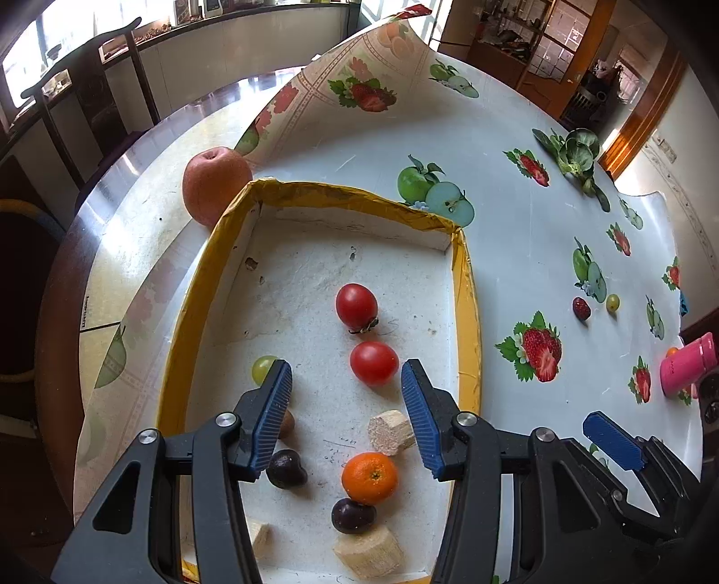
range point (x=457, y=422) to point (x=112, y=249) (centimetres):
37.8
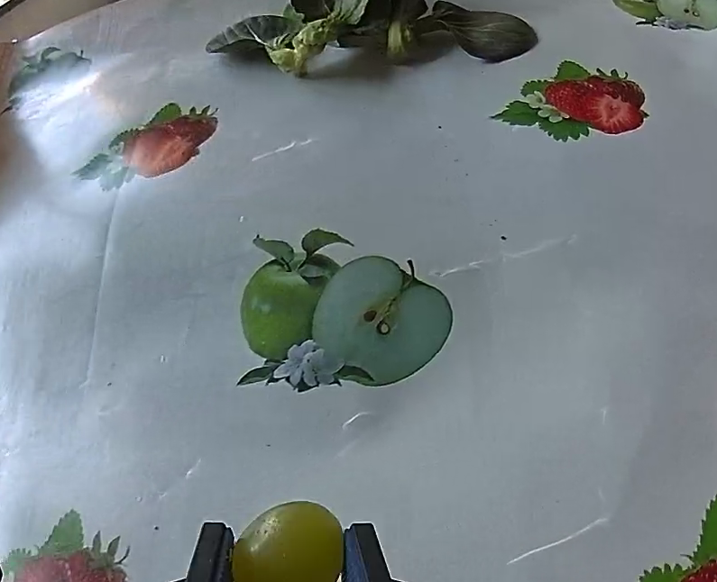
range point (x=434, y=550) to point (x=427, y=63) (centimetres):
28.2
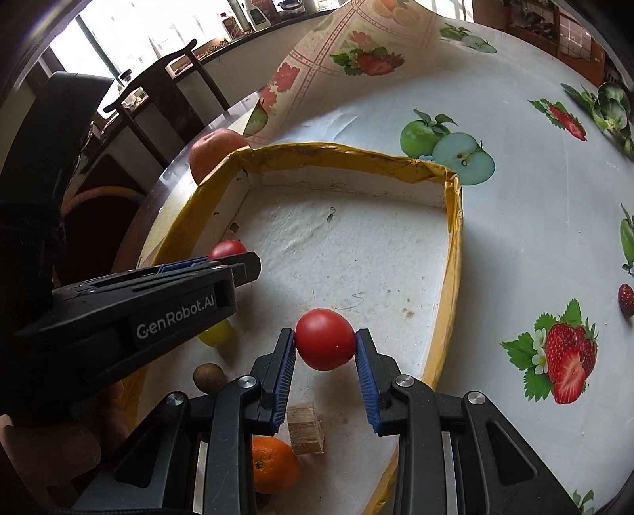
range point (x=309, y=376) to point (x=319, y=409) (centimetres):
2.1
